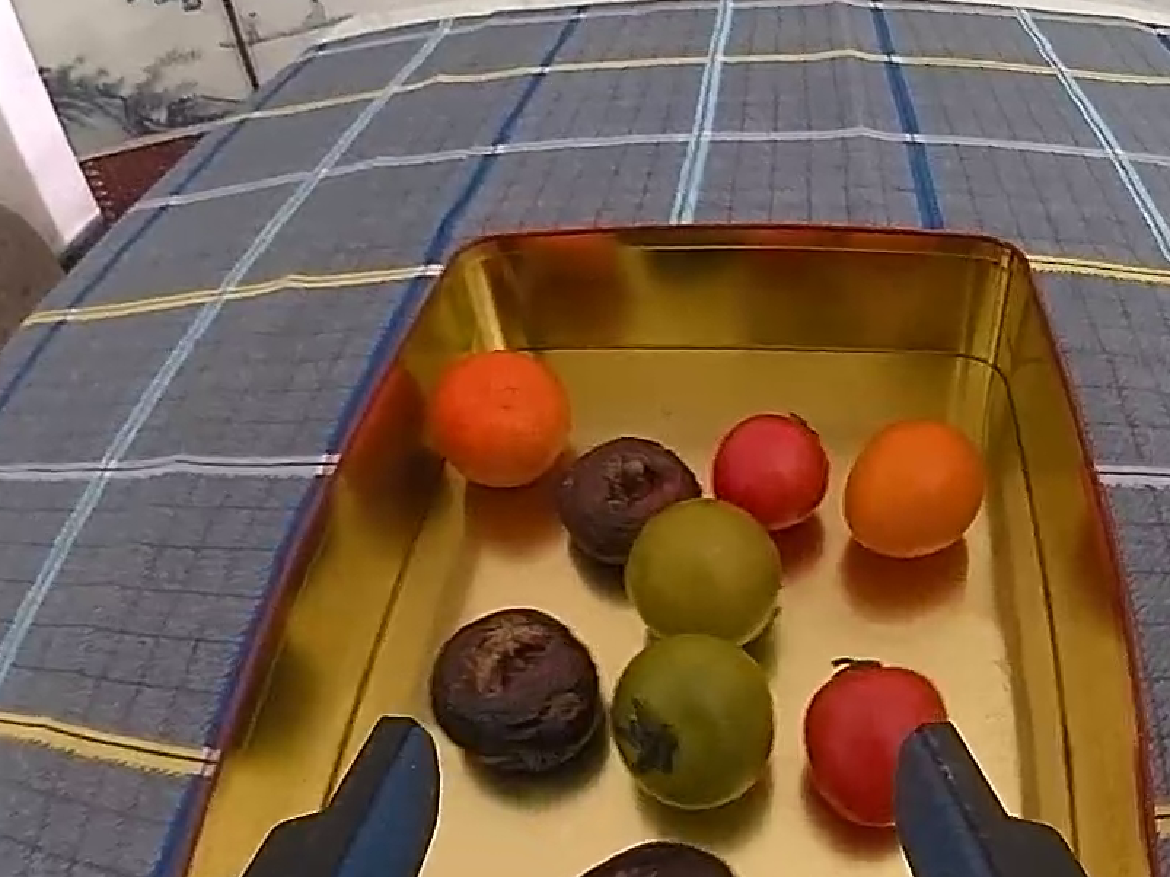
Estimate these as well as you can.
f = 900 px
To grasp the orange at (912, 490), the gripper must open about 4 cm.
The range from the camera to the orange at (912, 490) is 21 cm.
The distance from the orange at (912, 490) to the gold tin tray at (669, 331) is 11 cm.
